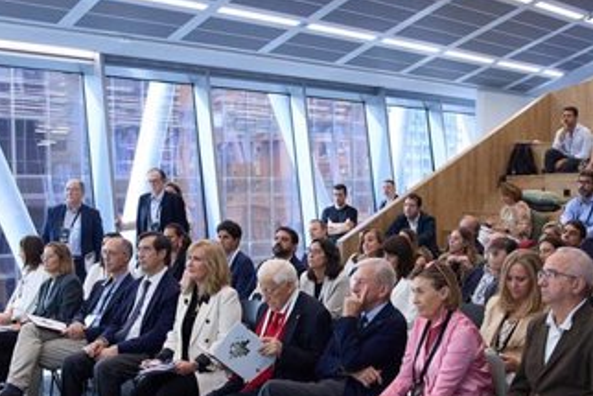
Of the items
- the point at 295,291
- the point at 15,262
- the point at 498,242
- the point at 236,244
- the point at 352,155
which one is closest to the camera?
the point at 295,291

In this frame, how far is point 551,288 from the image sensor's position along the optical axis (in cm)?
320

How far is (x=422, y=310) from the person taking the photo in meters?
3.46

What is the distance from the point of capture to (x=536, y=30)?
12701mm

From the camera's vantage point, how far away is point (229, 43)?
10.8 metres

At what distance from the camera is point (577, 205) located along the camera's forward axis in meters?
7.31

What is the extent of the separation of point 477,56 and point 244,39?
434 centimetres

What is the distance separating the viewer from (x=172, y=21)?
32.1 ft

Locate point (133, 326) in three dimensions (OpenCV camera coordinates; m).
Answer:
(-1.04, 0.82, 5.12)

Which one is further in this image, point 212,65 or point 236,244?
point 212,65

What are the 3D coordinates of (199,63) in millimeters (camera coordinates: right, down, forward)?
(-1297, -1792, 11058)

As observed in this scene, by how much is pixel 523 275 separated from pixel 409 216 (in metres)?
4.05

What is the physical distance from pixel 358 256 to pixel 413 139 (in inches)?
335

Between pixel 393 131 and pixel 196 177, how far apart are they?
430cm

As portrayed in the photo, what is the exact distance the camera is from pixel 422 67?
13.2 meters

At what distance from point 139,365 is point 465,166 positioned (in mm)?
5471

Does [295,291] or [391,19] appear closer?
[295,291]

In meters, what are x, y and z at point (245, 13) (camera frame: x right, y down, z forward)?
(-0.62, -2.24, 10.10)

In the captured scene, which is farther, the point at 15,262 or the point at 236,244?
the point at 15,262

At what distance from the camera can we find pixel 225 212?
11.4m

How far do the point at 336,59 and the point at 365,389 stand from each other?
892cm

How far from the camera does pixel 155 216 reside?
26.5ft

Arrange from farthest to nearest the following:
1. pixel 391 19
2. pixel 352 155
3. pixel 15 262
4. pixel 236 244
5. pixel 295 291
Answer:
pixel 352 155 → pixel 391 19 → pixel 15 262 → pixel 236 244 → pixel 295 291
